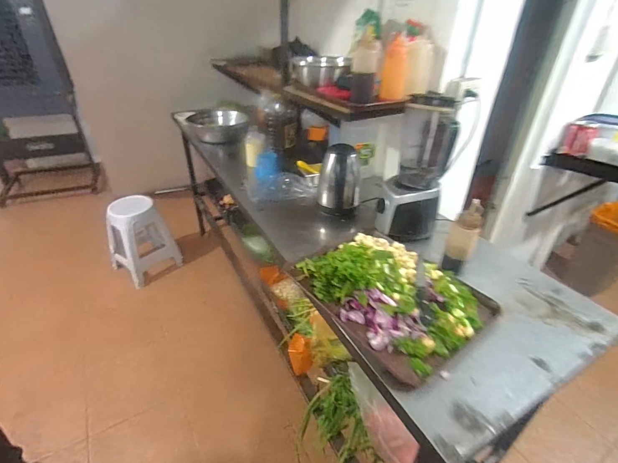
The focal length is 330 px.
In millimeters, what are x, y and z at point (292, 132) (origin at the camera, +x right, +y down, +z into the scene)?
(-80, -469, 1573)

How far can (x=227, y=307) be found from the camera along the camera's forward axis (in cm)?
221.0

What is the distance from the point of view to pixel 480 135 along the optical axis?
4.609 ft

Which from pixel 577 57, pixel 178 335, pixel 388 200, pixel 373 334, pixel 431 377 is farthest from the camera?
pixel 178 335

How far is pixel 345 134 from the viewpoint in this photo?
1.40 metres

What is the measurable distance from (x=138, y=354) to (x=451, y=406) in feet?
5.93

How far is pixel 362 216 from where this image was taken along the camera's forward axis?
1.33m

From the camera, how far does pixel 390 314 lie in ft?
2.45

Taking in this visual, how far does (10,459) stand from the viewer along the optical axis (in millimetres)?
1336

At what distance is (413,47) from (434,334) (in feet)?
2.59

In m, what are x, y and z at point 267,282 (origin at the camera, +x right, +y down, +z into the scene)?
(-0.207, 0.254, 1.655)

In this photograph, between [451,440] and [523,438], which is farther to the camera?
[523,438]

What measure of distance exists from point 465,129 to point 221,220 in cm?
168.1

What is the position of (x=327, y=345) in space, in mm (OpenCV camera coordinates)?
(70, 439, 1277)

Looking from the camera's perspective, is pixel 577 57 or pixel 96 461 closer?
pixel 96 461

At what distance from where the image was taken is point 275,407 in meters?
1.62

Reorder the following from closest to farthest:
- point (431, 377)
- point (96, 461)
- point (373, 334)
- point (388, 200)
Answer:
point (431, 377) → point (373, 334) → point (388, 200) → point (96, 461)

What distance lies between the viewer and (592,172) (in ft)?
5.71

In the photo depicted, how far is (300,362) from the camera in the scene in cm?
130.8

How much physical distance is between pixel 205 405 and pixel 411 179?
4.870 feet

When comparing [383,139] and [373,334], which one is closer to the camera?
[373,334]

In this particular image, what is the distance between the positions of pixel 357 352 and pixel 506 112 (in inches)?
66.63

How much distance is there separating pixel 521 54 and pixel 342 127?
3.340 ft
